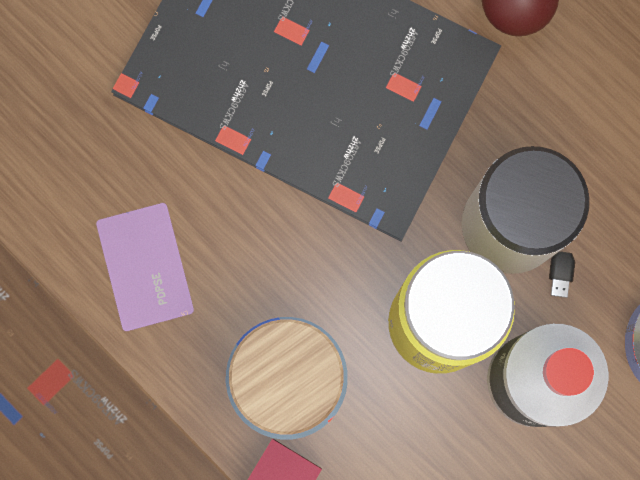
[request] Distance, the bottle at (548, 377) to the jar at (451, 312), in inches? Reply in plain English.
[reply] I get 2.9 in.
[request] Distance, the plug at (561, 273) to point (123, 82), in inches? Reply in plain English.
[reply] I get 14.0 in.
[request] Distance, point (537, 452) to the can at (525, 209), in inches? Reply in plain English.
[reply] I get 7.7 in.
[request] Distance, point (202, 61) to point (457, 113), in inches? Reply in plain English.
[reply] I get 7.7 in.
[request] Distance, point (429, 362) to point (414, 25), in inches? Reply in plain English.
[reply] I get 10.7 in.
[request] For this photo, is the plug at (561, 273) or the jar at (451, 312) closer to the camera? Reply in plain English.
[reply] The jar is in front.
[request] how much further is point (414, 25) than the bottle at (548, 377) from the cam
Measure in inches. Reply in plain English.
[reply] Something like 6.6 in.
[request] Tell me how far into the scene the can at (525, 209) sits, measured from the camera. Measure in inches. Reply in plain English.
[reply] It's 34.1 in away.
